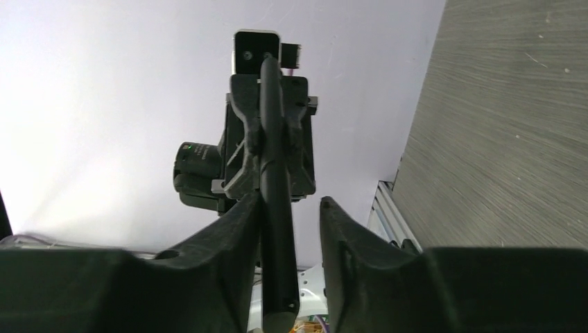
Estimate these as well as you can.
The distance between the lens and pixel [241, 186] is 0.196 m.
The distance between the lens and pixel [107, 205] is 0.758 m.
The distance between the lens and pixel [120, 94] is 0.647 m.
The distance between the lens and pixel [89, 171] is 0.721 m.
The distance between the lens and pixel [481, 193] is 0.361 m.
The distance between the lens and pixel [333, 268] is 0.096 m.
